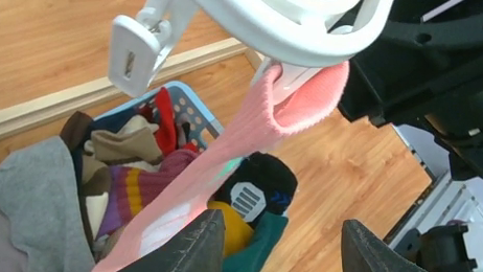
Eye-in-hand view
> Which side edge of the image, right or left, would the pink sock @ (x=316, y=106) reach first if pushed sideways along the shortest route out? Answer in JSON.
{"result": "right"}
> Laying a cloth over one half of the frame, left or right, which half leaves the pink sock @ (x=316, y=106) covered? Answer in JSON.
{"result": "right"}
